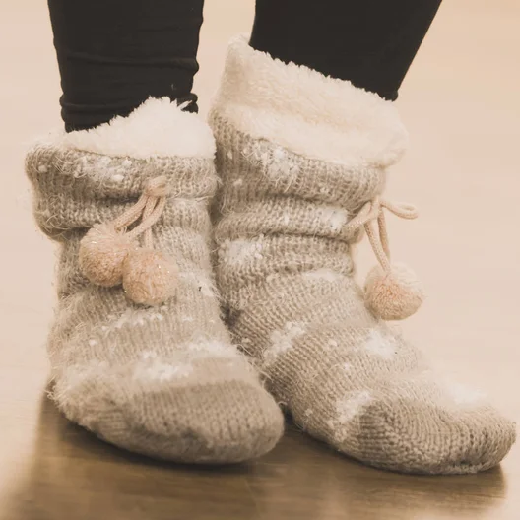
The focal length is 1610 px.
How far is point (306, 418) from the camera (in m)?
0.889
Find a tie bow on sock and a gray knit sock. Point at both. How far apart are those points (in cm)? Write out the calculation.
Tie bow on sock: at (129, 257), depth: about 89.2 cm
Gray knit sock: at (311, 281), depth: about 94.4 cm
Gap in the image plane: about 10.3 cm
Depth gap = 94.4 - 89.2 = 5.2 cm
Total distance = sqrt(gap in the image plane^2 + depth gap^2) = sqrt(10.3^2 + 5.2^2) = 11.5 cm
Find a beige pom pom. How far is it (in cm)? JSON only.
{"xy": [102, 255], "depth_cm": 89.0}
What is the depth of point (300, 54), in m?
0.943
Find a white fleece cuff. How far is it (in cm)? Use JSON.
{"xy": [306, 109], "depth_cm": 94.1}
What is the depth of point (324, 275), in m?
0.953
